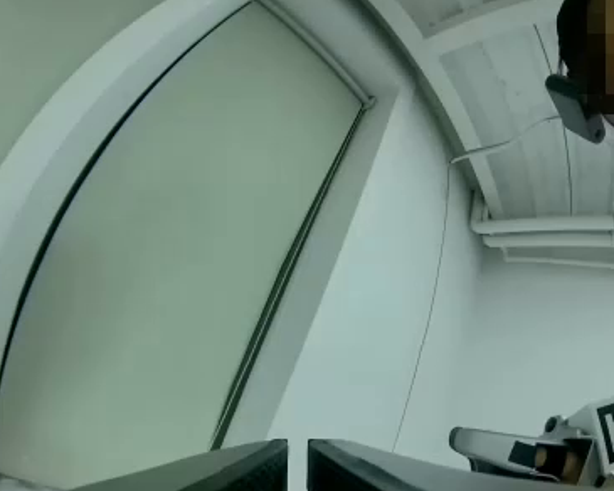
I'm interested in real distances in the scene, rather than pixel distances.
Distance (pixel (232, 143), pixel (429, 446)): 82 inches
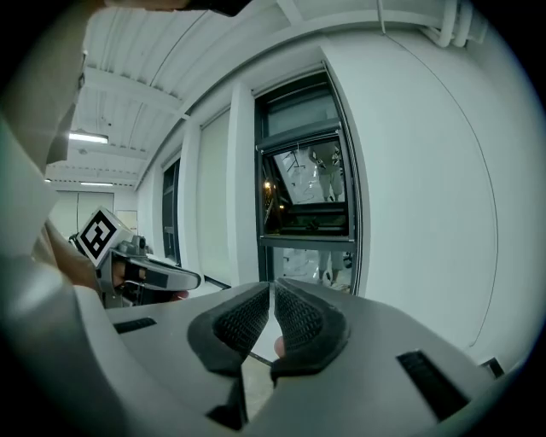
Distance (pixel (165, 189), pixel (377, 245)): 137 inches
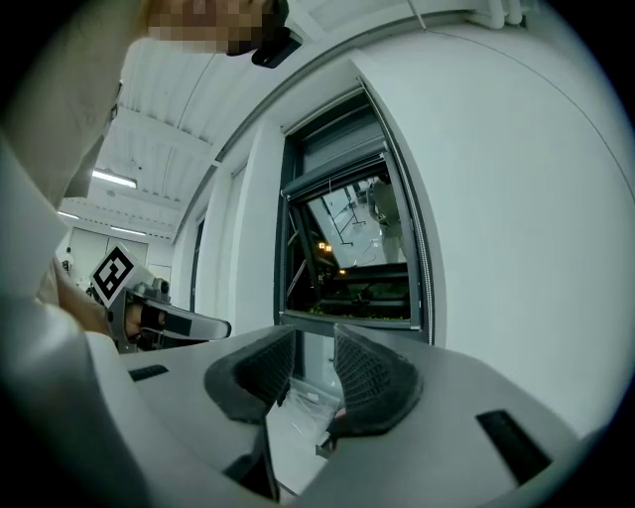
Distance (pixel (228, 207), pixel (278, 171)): 33 inches
